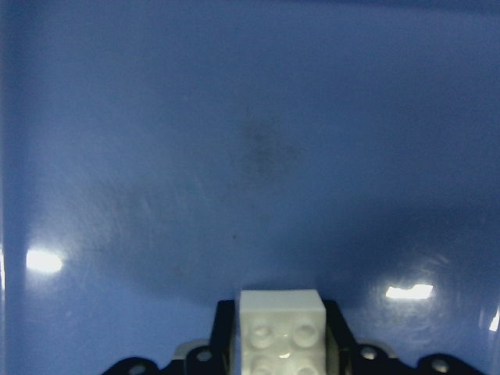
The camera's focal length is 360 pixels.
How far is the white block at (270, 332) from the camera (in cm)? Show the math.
Real size ~ 3.2 cm
Endpoints: (241, 332), (324, 332)
Apparent size = 324 - 241 = 83 px
Depth = focal length * real size / apparent size = 360 * 3.2 / 83 = 13.9 cm
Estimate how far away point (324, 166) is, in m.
0.150
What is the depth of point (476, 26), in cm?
13.8
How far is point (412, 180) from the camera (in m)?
0.148
